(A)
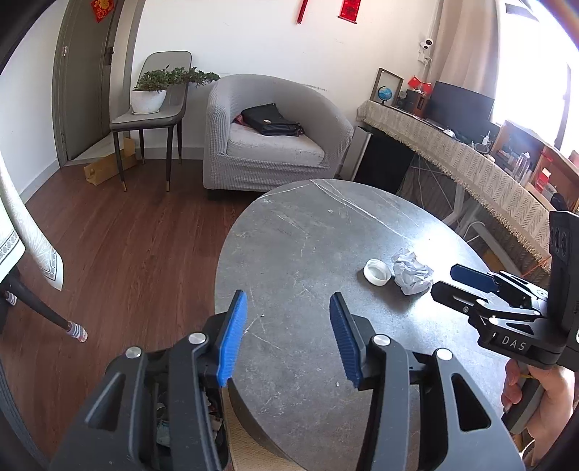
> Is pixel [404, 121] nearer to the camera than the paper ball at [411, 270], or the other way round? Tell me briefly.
That would be the paper ball at [411, 270].
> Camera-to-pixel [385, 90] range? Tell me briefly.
1255 mm or so.
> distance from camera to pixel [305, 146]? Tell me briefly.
Around 1021 mm.
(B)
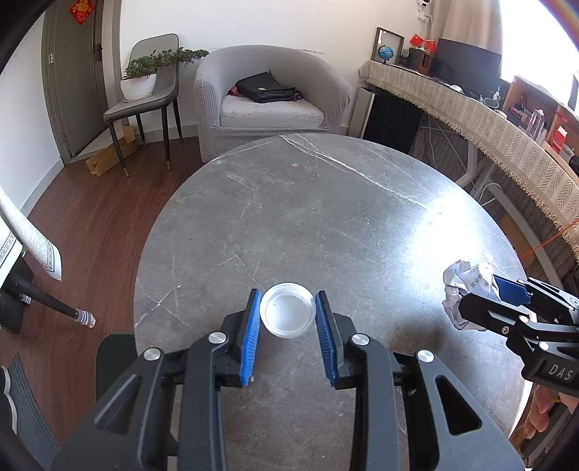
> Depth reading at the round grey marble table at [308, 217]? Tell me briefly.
Roughly 199 mm.
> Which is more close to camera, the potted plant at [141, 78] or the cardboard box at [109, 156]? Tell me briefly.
The potted plant is the nearer one.
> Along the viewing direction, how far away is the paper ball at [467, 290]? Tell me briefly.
It's roughly 108 mm from the lens.
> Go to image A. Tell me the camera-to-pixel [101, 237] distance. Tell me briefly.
765 mm, roughly.
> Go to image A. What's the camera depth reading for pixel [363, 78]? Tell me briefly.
Depth: 1259 mm.
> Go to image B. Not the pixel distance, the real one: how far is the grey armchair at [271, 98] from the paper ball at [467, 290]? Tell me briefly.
Best guess: 1123 mm.
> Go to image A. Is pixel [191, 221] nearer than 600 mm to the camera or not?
No
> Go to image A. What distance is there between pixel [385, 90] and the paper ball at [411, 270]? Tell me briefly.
My estimate is 1659 mm.
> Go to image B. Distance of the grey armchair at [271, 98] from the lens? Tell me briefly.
Close to 938 mm.
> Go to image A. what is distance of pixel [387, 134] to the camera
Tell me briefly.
1236 mm or so.
